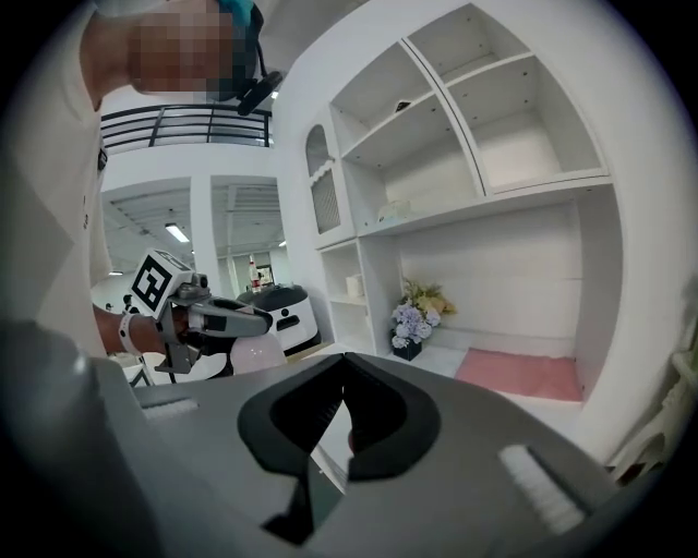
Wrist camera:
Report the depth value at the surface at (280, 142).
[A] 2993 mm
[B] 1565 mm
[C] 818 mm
B

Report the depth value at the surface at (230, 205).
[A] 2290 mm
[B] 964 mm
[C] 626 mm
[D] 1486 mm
A

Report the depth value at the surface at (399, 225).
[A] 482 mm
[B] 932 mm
A

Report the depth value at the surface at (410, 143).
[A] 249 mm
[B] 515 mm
B

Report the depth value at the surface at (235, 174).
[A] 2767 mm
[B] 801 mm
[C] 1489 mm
C

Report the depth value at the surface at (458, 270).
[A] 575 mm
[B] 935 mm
A

